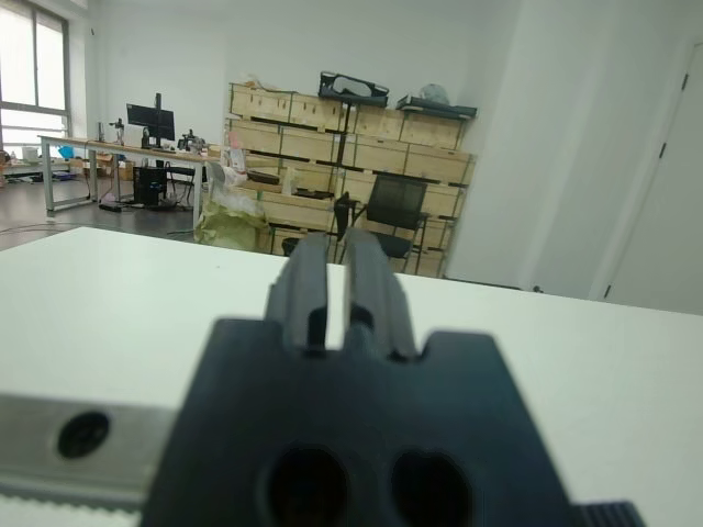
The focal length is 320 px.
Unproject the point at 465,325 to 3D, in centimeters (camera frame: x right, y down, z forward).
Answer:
(19.1, 8.9, 47.7)

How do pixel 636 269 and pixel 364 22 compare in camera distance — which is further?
pixel 364 22

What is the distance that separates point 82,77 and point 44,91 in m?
0.809

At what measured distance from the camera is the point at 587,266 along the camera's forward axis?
2.306 meters

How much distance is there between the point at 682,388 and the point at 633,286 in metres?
2.181

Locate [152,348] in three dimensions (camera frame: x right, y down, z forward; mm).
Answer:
(-180, 82, 318)

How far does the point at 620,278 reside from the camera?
7.022 feet

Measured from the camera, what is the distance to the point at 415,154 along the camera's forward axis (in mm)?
2629

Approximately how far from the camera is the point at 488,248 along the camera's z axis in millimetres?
2540

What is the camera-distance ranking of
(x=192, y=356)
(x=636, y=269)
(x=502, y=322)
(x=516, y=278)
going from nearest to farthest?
1. (x=192, y=356)
2. (x=502, y=322)
3. (x=636, y=269)
4. (x=516, y=278)

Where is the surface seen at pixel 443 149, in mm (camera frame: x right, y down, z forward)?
(866, -931, 2602)

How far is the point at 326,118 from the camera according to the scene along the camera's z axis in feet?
8.809

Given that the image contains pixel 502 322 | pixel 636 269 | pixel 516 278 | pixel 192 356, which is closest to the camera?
pixel 192 356

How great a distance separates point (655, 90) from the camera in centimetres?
196.9

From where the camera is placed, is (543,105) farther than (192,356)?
Yes

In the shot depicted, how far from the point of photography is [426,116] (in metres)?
2.692

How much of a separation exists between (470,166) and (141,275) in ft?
8.578

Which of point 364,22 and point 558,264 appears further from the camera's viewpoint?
point 364,22

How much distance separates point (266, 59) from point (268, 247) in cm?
190.0

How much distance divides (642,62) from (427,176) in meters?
1.488

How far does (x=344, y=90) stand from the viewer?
2.635 m

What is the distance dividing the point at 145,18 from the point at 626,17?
14.622 ft

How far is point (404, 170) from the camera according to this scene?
2669 millimetres
